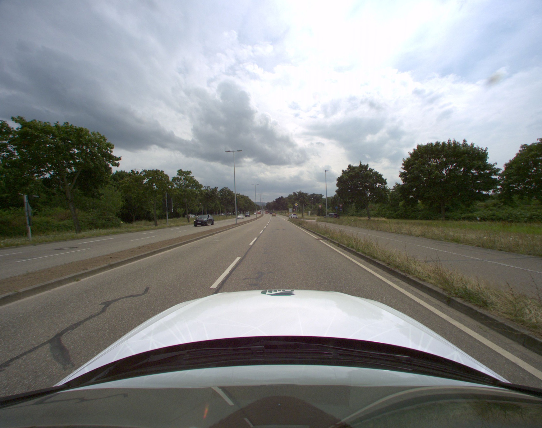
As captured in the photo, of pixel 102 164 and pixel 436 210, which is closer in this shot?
pixel 102 164

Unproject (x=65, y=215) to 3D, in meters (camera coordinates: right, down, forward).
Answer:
(-25.16, 0.35, 24.38)

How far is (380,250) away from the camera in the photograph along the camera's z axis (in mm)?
5865

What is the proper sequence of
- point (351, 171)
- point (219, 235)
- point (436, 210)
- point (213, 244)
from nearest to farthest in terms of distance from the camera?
point (213, 244)
point (219, 235)
point (351, 171)
point (436, 210)

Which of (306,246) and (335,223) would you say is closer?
(306,246)

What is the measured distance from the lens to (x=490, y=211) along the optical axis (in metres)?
48.7

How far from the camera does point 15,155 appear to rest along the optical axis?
1688 cm

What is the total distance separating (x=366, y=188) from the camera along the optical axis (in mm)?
39242

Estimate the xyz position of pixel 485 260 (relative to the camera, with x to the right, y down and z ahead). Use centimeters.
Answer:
(552, 123, 531)

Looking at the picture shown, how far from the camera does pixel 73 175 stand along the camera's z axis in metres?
18.7

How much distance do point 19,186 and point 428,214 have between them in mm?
78096

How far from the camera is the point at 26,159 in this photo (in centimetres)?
1638

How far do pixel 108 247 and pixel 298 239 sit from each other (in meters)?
10.4

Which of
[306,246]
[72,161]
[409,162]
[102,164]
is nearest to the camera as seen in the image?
[306,246]

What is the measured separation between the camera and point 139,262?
21.7 ft

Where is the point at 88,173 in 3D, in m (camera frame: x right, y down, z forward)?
(-18.68, -3.87, 20.39)

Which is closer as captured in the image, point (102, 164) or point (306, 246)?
point (306, 246)

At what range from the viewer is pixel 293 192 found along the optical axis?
61.4 m

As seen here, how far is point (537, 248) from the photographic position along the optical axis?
5.51 m

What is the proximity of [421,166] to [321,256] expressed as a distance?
29881 millimetres

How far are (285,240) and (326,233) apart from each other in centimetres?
286

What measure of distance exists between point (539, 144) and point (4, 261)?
146 ft

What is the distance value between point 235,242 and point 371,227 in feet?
35.0
